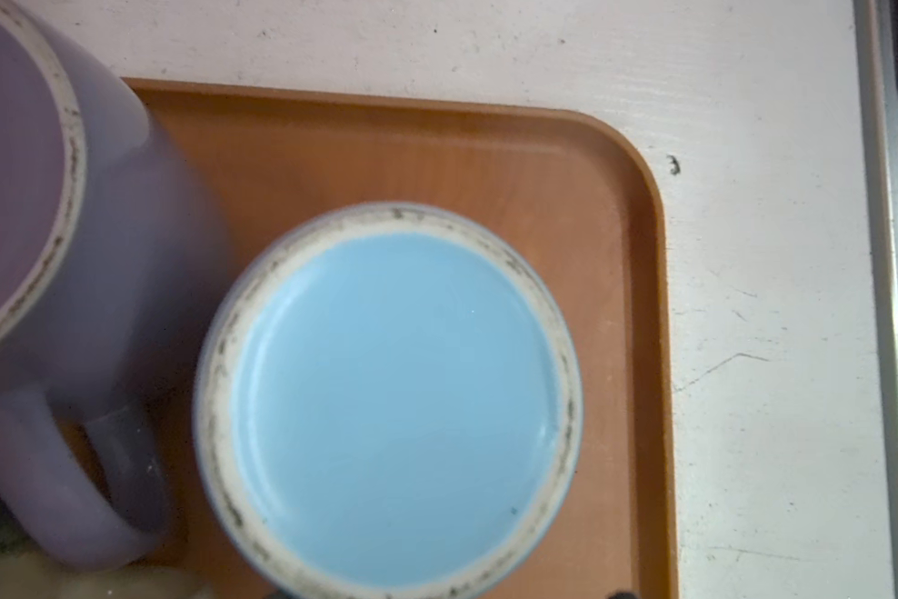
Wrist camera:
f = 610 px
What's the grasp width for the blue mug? 6 cm.
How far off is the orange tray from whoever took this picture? 20 cm.
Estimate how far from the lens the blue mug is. 9 cm.
